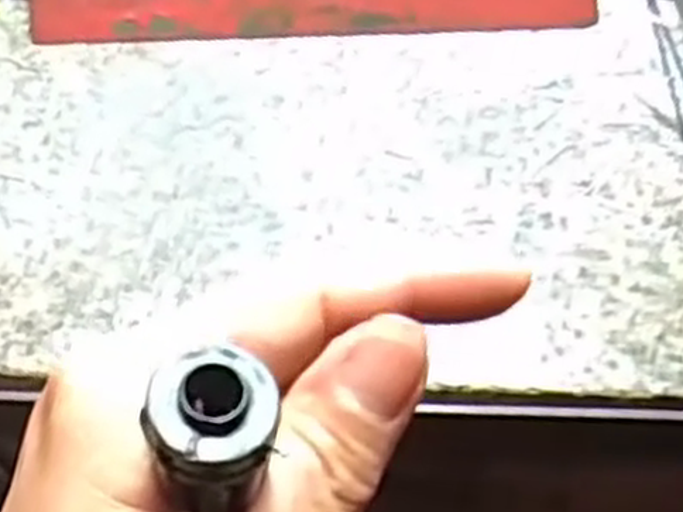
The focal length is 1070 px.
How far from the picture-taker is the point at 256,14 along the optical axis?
0.43 m

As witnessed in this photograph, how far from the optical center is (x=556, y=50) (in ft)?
1.45

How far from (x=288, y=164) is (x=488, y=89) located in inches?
3.38

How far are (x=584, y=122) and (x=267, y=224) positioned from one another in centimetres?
13.0

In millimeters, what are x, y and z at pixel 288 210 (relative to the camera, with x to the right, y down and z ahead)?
(-20, -17, 399)

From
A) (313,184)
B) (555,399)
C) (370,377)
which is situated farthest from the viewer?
(313,184)

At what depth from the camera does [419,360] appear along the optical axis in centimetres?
17.3

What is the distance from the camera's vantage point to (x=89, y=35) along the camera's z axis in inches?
17.28

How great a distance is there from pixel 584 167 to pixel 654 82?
0.175 feet

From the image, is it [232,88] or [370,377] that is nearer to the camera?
[370,377]

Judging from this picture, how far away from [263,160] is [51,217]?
84 millimetres

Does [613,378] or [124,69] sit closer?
[613,378]

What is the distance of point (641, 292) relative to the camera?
38.4 cm

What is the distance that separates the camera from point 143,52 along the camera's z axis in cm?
43.6

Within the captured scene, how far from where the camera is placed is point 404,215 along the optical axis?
1.308ft

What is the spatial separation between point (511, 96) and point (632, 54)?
56 mm

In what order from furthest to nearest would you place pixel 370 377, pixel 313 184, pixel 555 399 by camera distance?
pixel 313 184, pixel 555 399, pixel 370 377

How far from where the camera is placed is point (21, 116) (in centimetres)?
41.8

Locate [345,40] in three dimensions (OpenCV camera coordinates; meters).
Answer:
(0.001, -0.090, 0.443)

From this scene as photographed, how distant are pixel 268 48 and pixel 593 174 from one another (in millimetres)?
138

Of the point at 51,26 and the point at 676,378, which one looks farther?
the point at 51,26

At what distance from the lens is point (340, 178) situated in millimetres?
407

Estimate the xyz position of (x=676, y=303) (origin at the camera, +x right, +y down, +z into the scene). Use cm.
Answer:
(11.5, 1.6, 38.2)
